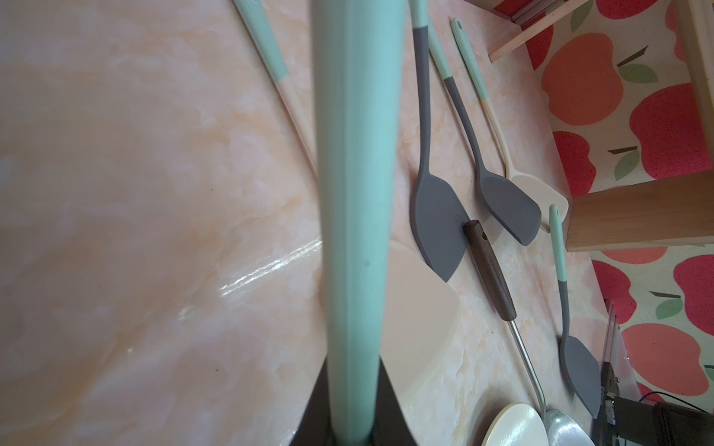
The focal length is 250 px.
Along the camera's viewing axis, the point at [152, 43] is 13cm out.
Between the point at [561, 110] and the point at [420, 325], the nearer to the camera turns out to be the point at [420, 325].
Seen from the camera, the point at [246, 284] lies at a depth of 14cm.
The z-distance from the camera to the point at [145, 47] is 13cm.
